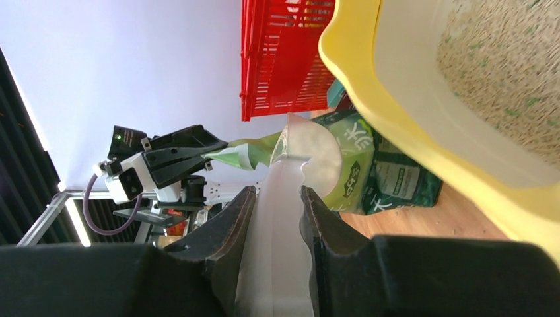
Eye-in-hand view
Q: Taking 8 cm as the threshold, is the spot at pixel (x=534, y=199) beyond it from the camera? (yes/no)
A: yes
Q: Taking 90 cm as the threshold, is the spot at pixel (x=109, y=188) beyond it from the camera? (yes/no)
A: no
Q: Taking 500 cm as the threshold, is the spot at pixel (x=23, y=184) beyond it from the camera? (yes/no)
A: no
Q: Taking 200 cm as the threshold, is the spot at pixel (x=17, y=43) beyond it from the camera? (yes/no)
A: no
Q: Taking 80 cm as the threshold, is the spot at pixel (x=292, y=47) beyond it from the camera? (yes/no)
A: no
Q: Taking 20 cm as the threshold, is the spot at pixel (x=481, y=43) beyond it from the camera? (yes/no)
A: yes
